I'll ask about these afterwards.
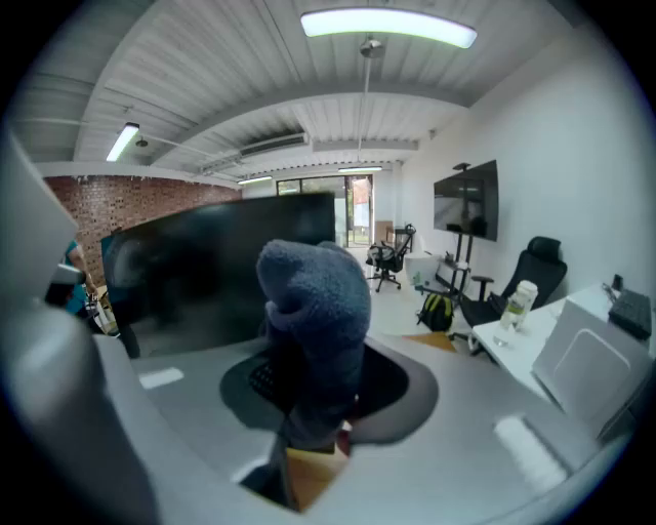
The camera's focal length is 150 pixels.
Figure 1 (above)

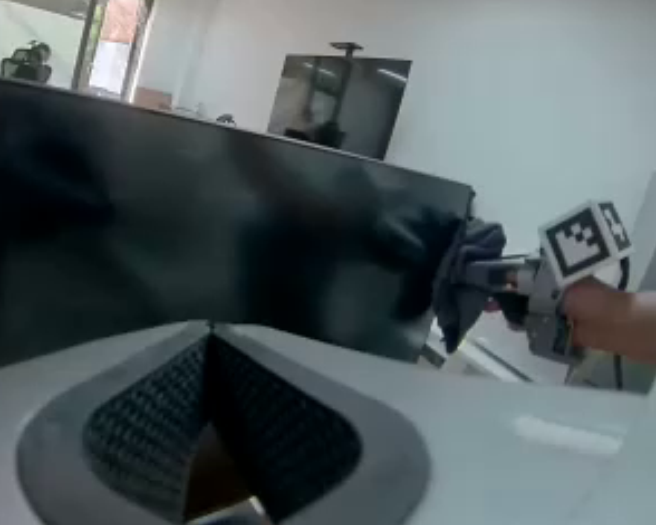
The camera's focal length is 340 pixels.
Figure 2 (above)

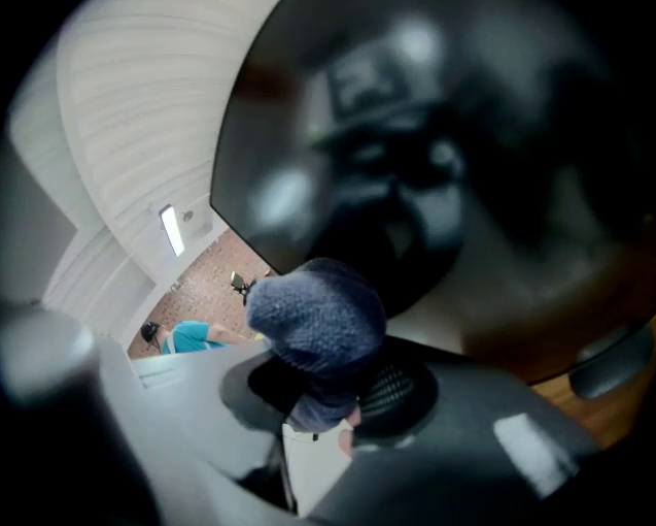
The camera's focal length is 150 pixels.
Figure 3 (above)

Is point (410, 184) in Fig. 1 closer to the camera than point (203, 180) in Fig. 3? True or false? false
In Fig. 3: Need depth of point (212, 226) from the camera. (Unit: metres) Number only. 2.99
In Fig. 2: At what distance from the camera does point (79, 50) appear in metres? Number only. 3.16
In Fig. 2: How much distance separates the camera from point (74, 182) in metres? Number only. 0.12
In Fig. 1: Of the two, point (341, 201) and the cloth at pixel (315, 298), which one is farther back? point (341, 201)
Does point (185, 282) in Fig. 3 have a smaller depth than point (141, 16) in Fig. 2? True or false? true
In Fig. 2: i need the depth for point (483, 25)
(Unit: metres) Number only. 1.88
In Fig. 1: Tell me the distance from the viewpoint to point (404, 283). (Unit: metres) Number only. 2.44
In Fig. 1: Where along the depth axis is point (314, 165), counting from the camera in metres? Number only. 4.53
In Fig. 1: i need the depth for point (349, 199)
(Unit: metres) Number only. 5.02
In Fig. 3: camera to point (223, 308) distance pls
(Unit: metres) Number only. 2.79
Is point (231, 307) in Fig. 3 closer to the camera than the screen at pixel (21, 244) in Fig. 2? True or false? false
